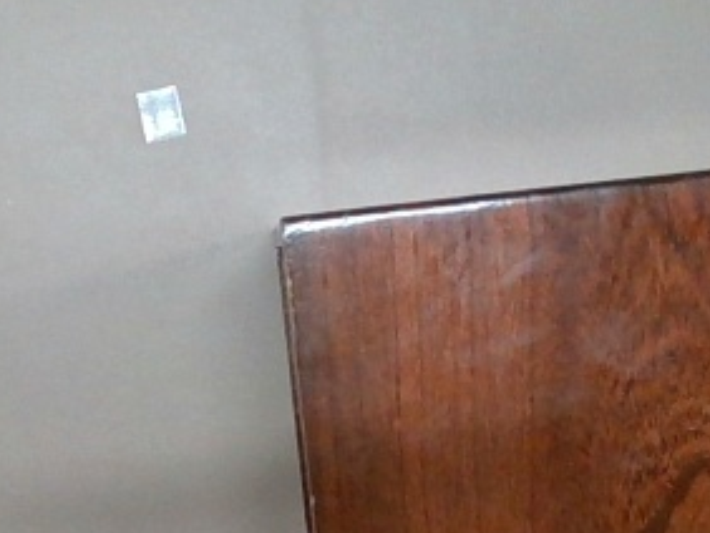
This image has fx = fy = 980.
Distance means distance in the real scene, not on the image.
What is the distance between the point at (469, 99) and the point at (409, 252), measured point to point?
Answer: 0.236 m
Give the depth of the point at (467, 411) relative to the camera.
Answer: 0.390 m
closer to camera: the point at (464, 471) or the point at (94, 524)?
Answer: The point at (464, 471)
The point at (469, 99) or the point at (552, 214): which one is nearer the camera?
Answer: The point at (552, 214)
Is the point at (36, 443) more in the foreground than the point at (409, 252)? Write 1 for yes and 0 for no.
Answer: 0
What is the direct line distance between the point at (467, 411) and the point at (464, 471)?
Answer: 0.024 m
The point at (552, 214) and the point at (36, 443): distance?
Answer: 0.349 m
